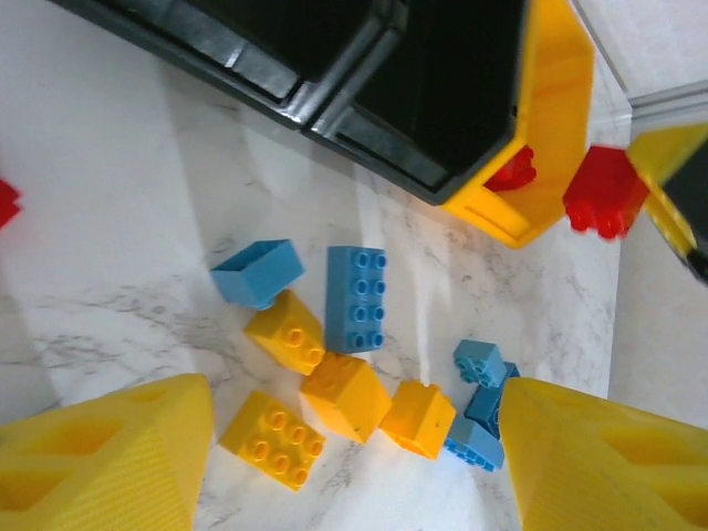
Taking x to grow rightward, would the offset dx = x_centre - x_object for the red block @ (603, 199) be negative or positive?
A. positive B. negative
B. negative
Would an arrow drawn from the gripper pointing toward the yellow studded plastic brick @ (267, 434) aim to the left or right?
A. right B. left
B. left
With the origin at the red block @ (603, 199) and x increasing to the left in the image, is the smooth yellow brick @ (418, 419)'s x coordinate positive or negative?
A. negative B. positive
B. positive
Listing them right to left as the camera sees them, which should I name first, the smooth yellow brick @ (418, 419) or the yellow studded plastic brick @ (267, 434)?
A. the yellow studded plastic brick B. the smooth yellow brick
B. the smooth yellow brick
After rotating the image 180 degrees, would the yellow studded plastic brick @ (267, 434) be shown higher than the red block @ (603, 199)?
A. no B. yes
B. yes
